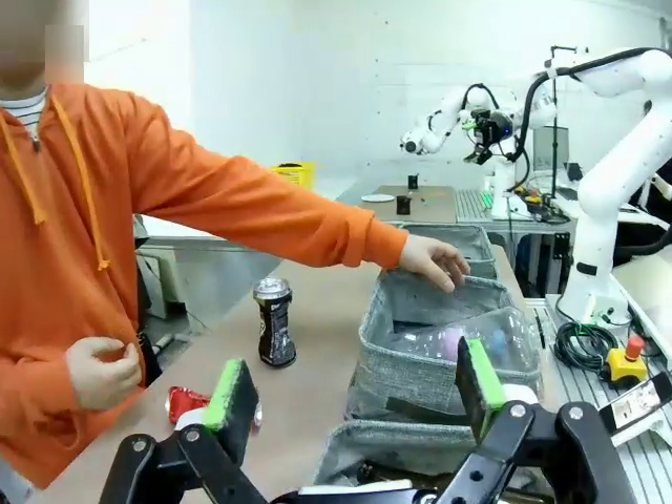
Estimate the real-world distance between point (123, 30) and point (290, 250).
=> 2.05 m
Tell me which of point (123, 30) and point (310, 23) sits nearer to the lens.
=> point (123, 30)
Looking at this photo, what's the depth of point (532, 28)?
=> 2.60 m
is point (205, 87) closer than 4.3 m to the camera
=> yes
Point (310, 23) from point (532, 28), distance?
=> 2.01 m
